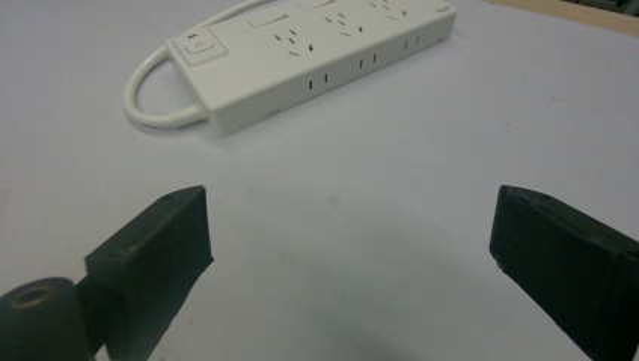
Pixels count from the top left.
At which pixel can you see the power strip, and how far away, in centimeters? [317, 51], 22.5 cm
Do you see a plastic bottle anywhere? Nope.
